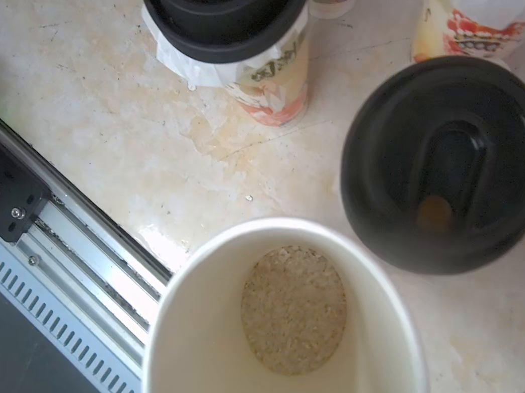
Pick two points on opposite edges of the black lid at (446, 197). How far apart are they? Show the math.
Physical span ~ 8.7 cm
Edge pixels: (446, 57), (446, 273)
Apparent span = 273 - 57 = 216 px
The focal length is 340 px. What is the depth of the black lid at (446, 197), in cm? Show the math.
Depth = focal length * physical span / apparent span = 340 * 8.7 / 216 = 13.7 cm
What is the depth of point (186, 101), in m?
0.349
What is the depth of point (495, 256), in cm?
14.3
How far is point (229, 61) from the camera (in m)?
0.167
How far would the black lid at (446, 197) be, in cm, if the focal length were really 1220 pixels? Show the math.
Depth = focal length * physical span / apparent span = 1220 * 8.7 / 216 = 49.1 cm
